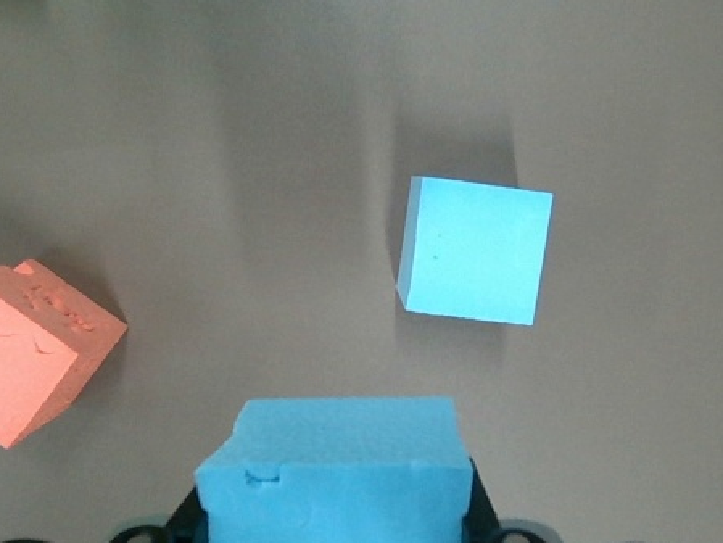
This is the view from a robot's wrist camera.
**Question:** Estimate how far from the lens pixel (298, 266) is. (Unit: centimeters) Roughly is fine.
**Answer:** Roughly 34 centimeters.

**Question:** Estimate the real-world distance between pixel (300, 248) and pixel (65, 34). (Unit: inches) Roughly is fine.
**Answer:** Roughly 6 inches.

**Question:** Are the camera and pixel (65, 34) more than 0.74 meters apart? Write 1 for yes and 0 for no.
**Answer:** 0

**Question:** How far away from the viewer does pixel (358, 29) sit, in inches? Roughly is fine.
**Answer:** Roughly 13 inches.

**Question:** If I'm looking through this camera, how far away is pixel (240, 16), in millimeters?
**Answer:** Roughly 323 millimeters.

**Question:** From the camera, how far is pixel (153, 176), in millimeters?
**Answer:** Roughly 335 millimeters.

